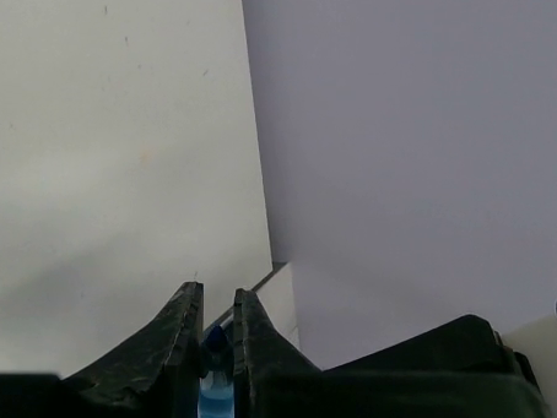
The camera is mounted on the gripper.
### Say the depth of the spot at pixel (115, 356).
About 8.6 cm

### Range to the spot at pixel (280, 294)?
About 84.1 cm

### Which of these two is further from the camera: the spot at pixel (226, 28), the spot at pixel (364, 330)?
The spot at pixel (364, 330)

### Give me the depth of the spot at pixel (545, 234).
About 69.0 cm

### please estimate depth for the spot at pixel (304, 172)
About 80.7 cm

### Depth reading at the spot at pixel (234, 163)?
About 71.2 cm

